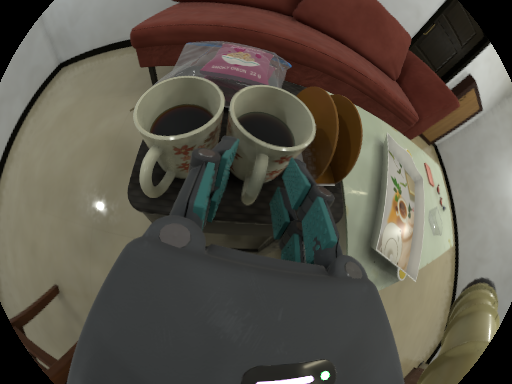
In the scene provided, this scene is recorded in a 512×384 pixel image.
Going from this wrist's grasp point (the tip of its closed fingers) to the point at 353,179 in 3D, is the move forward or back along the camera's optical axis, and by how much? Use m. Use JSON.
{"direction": "forward", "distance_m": 0.224}

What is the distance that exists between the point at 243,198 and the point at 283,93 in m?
0.125

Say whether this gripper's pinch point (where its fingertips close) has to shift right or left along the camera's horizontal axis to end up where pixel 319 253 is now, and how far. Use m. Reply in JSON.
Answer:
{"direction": "right", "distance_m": 0.026}

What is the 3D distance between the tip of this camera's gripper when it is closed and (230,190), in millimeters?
89

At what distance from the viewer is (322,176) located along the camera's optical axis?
249 millimetres

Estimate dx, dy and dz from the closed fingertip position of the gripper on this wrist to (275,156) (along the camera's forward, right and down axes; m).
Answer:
(0.016, 0.017, -0.025)

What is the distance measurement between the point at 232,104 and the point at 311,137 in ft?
0.261

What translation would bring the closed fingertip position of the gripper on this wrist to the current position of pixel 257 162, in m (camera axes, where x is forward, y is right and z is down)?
(0.009, 0.002, -0.018)

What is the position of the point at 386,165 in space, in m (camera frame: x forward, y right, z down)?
(0.368, 0.367, -0.074)

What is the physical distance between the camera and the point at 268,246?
0.419 m

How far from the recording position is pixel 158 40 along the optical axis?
420 mm

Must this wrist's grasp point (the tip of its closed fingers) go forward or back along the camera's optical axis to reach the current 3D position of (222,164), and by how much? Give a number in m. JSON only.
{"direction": "back", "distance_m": 0.038}

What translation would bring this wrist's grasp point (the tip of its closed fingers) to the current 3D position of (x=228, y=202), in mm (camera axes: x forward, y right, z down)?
(78, -34, 19)

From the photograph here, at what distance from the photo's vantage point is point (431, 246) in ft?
1.318

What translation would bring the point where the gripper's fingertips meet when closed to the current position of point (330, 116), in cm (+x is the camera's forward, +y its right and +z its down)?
(5.4, 9.4, -8.9)

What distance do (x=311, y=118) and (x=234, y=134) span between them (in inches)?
3.26

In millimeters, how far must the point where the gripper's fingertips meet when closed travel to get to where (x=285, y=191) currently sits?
30

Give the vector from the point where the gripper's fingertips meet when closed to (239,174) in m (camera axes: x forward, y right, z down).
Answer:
(0.072, -0.020, -0.015)

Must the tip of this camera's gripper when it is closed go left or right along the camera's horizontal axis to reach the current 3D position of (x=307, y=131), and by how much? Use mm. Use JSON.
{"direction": "right", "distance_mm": 55}

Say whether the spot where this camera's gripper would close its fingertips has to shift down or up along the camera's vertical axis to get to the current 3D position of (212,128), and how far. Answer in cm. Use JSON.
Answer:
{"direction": "up", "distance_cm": 4.9}
